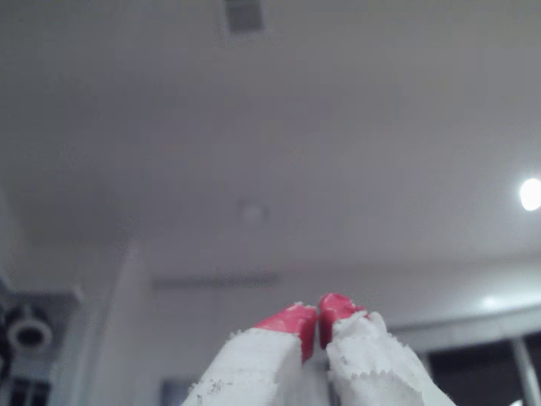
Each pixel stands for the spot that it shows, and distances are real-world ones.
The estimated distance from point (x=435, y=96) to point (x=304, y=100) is 0.248 m.
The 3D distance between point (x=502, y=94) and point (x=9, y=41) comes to 0.987 m.
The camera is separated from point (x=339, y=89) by 0.808 m.
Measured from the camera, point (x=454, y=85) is 0.782 m away.
